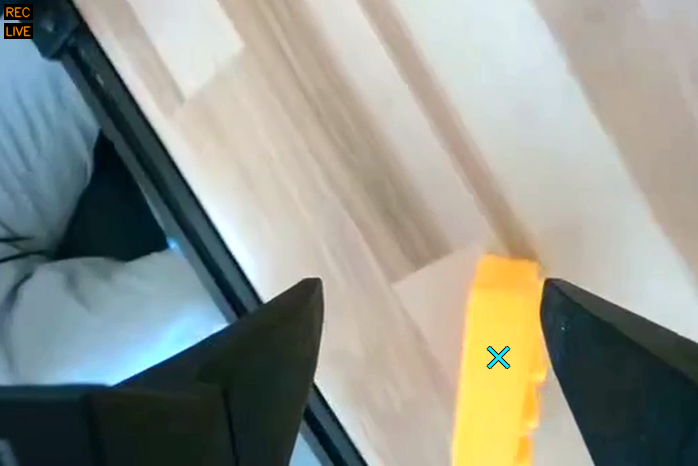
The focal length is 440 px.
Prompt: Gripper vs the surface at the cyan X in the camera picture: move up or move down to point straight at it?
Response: Going by the hand-eye camera, the hand must shift toward the surface at the cyan X down.

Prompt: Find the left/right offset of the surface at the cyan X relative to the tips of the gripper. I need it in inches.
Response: Centering the tool tip on the surface at the cyan X calls for a sideways translation of 0.7in to the right.

